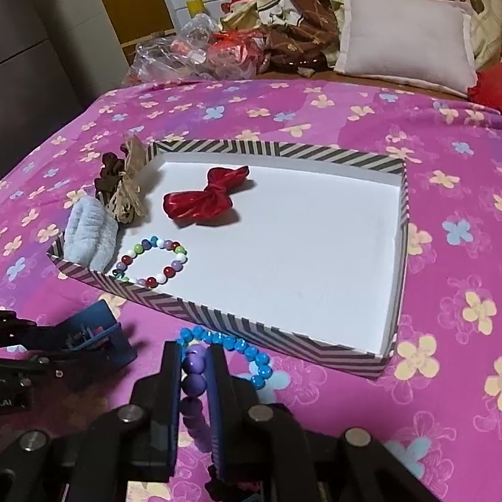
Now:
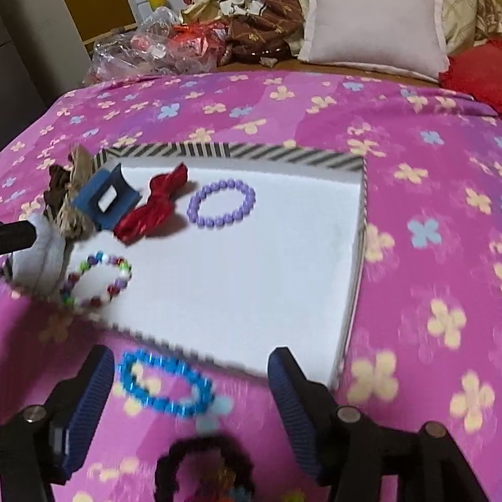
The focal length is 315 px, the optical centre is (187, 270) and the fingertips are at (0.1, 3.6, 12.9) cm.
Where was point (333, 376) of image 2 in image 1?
[383, 355]
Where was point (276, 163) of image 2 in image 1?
[324, 163]
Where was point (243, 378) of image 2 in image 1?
[300, 354]
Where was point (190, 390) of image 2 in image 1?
[248, 366]
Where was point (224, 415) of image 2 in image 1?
[281, 389]
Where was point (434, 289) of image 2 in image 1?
[468, 281]
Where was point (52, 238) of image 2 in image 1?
[106, 221]
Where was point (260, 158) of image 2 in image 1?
[308, 157]
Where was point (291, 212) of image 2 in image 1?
[338, 207]
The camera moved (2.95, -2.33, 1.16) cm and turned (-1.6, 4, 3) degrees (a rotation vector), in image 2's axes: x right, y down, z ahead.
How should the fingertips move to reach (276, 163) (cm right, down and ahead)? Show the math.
Match in image 1: (324, 163)
Lens distortion: too large to triangulate
Estimated depth ~ 31.1 cm
Right of the camera ~ 9.5 cm
Down from the camera ~ -11.3 cm
From the fingertips = (right, down, depth) - fingertips = (9.5, -11.3, 31.1) - (0.1, 3.6, 12.9) = (9.4, -14.9, 18.2) cm
If I closed now, would that point be between the fingertips? no
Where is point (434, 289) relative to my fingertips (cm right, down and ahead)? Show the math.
Match in image 1: (468, 281)
Lens distortion: too large to triangulate
Estimated depth ~ 19.3 cm
Right of the camera ~ 19.6 cm
Down from the camera ~ 1.5 cm
From the fingertips = (right, down, depth) - fingertips = (19.6, 1.5, 19.3) - (0.1, 3.6, 12.9) = (19.5, -2.1, 6.4) cm
If I closed now, would that point be between the fingertips? no
